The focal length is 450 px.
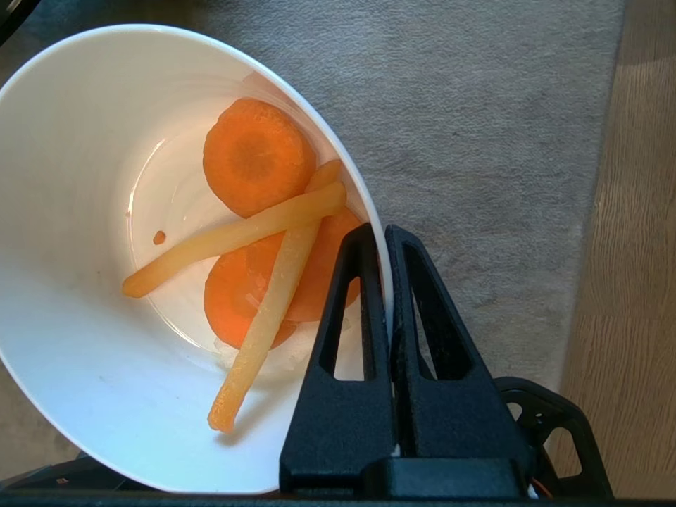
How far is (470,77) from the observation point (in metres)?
0.693

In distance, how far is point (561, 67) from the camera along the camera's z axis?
0.666 metres

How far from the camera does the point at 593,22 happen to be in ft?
2.112

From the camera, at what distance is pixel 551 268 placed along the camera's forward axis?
748mm

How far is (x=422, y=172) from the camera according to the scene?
29.30 inches

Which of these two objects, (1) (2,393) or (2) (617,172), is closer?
(2) (617,172)

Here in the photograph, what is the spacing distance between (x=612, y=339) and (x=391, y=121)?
530 mm

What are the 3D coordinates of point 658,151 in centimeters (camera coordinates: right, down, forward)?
(48.8, -15.5, 67.2)

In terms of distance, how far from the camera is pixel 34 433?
1.067m

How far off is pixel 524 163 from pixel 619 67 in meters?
0.187

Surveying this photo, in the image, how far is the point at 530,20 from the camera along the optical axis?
658 millimetres

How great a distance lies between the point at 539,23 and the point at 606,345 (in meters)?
0.538

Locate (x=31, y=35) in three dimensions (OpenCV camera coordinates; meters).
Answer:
(-0.546, -0.388, 0.804)

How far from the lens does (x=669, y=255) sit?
2.326ft

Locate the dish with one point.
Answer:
[68,211]

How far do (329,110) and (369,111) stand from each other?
6.6cm

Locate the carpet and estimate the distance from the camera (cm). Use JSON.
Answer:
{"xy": [491, 141], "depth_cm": 71.2}

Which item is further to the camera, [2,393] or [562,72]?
[2,393]

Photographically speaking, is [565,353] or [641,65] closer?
[641,65]
